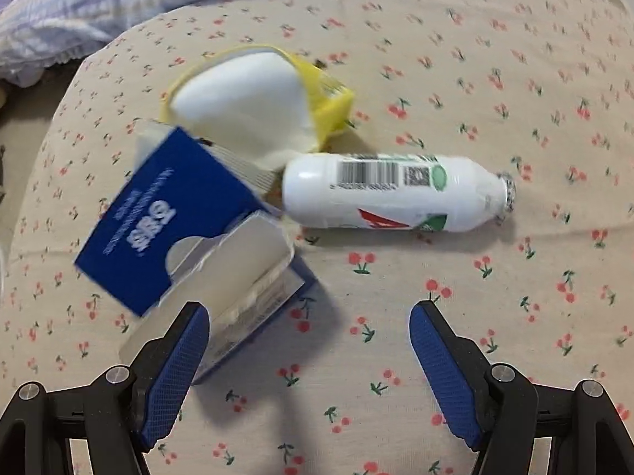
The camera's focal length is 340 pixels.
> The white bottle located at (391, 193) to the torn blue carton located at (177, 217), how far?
4 inches.
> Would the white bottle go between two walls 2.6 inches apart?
Yes.
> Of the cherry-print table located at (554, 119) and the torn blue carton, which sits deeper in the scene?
The cherry-print table.
